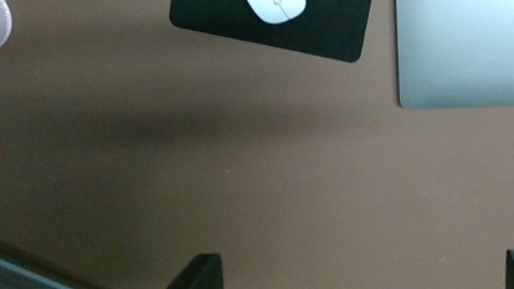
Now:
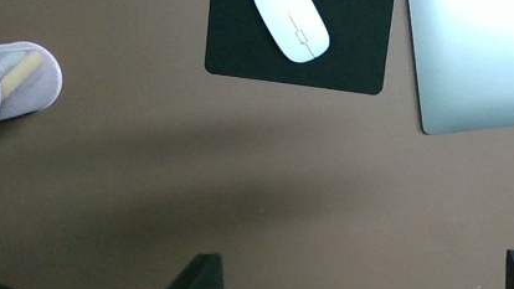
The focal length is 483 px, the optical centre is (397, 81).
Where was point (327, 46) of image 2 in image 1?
[302, 8]
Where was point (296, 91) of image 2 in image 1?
[267, 52]
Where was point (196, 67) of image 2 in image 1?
[160, 19]
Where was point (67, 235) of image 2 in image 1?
[24, 181]
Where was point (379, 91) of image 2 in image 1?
[356, 59]
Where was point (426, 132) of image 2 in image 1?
[403, 105]
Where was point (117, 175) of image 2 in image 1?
[75, 126]
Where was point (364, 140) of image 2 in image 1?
[337, 109]
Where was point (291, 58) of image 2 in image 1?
[262, 18]
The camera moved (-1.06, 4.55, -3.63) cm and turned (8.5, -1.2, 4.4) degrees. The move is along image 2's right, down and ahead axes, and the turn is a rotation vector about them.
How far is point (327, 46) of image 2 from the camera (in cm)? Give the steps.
Same point in image 1: (302, 8)
Lens distortion: small
Without the rotation = (302, 8) rotated by (-8.5, 1.2, -4.4) degrees = (311, 87)
Parallax in y = 87 - 46 = 41 px
Pixels from centre = 87 - 81 = 6 px
Depth = (focal length * move down - pixels from centre * move ahead) / parallax = (483 * 4.55 - 6 * (-3.63)) / 41 = (2197.65 - (-21.78)) / 41 = 2219.43 / 41 = 54.1 cm
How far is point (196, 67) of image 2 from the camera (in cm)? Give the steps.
Same point in image 1: (160, 19)
Lens distortion: small
Without the rotation = (160, 19) rotated by (-8.5, 1.2, -4.4) degrees = (172, 109)
Parallax in y = 109 - 67 = 42 px
Pixels from centre = 109 - 81 = 28 px
Depth = (focal length * move down - pixels from centre * move ahead) / parallax = (483 * 4.55 - 28 * (-3.63)) / 42 = (2197.65 - (-101.64)) / 42 = 2299.29 / 42 = 54.7 cm
